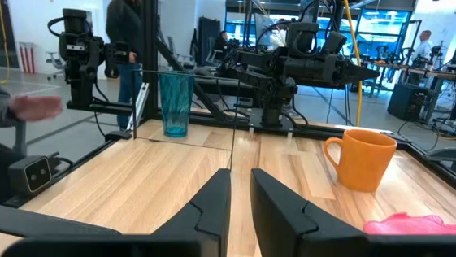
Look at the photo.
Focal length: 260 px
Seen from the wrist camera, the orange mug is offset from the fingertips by 0.242 meters right.
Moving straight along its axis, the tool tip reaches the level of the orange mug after 0.318 meters.
